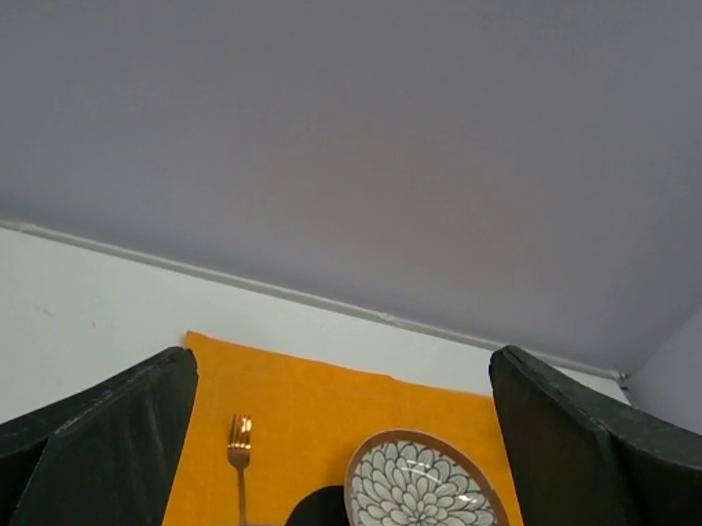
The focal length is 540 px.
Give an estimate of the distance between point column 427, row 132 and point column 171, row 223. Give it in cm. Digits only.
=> 37.2
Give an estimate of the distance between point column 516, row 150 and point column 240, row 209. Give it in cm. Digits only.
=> 39.0
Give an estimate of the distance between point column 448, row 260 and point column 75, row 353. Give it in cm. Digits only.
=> 53.4
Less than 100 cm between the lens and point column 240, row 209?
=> yes
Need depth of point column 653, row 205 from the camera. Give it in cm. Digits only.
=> 81.9
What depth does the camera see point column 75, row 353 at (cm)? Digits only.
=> 58.9
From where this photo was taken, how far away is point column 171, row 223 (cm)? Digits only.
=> 76.1
